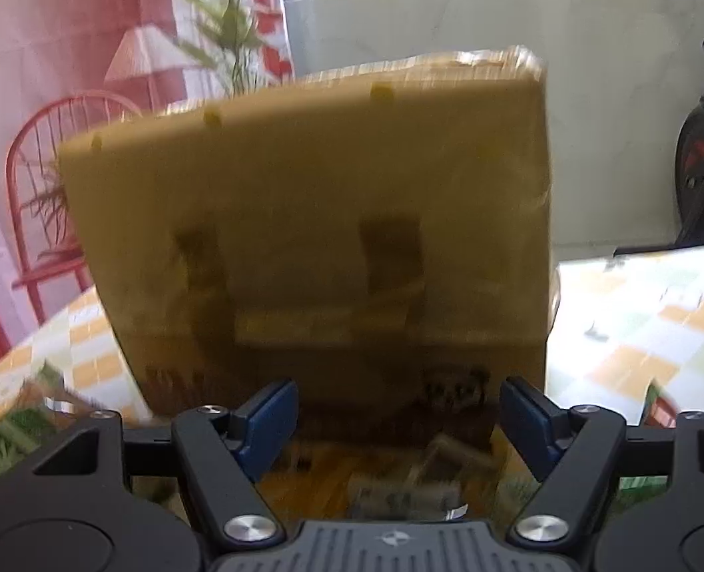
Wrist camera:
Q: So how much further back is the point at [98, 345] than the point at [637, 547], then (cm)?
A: 44.9 centimeters
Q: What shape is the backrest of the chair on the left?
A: It is a rounded arch with thin spindles.
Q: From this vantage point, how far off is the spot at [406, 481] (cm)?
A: 27.2 centimeters
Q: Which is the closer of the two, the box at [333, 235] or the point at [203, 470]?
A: the point at [203, 470]
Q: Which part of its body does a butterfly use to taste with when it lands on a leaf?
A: A butterfly tastes with its feet.
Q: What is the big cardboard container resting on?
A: A table with a checked cover
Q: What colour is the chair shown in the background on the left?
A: Red
